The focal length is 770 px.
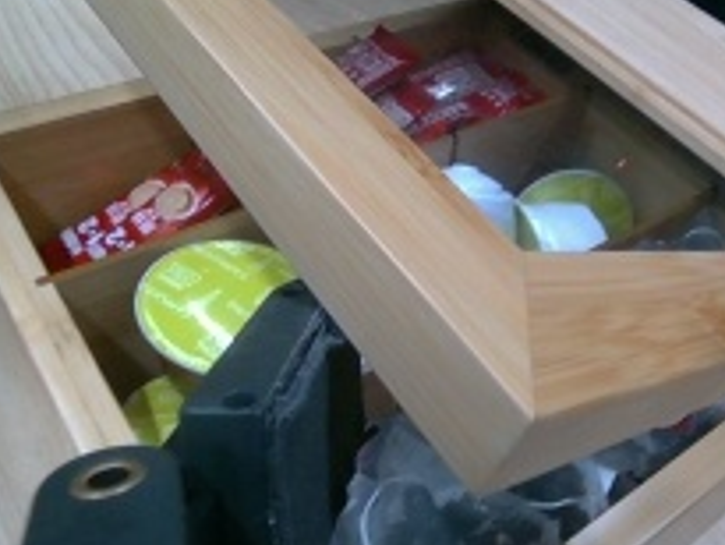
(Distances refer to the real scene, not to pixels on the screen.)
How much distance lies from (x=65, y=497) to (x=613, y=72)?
0.290m

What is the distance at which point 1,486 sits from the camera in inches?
10.49

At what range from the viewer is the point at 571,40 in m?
0.322

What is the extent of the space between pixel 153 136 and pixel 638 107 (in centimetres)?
18.5

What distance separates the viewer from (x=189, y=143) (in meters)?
0.305

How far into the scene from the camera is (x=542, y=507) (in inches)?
7.60

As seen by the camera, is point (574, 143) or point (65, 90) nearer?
point (574, 143)

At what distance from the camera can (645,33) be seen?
48.0cm

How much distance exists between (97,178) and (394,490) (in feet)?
0.546

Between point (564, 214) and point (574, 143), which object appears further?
point (574, 143)

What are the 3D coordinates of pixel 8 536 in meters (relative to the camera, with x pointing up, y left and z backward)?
(-0.080, 0.105, -0.256)

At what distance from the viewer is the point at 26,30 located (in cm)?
44.0

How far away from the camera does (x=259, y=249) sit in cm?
24.6

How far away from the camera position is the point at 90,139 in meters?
0.285

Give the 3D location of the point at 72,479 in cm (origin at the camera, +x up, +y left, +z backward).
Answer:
(-1.7, 2.3, -6.8)

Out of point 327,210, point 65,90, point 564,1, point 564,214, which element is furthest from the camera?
point 564,1

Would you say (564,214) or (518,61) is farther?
(518,61)

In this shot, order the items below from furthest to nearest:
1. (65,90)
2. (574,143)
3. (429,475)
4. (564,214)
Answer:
(65,90)
(574,143)
(564,214)
(429,475)

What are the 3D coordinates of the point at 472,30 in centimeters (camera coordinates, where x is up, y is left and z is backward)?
(10.9, -5.0, -34.2)

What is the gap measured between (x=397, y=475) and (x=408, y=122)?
0.134 meters

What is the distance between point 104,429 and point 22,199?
4.77 inches

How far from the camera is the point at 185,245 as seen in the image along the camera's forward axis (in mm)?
241
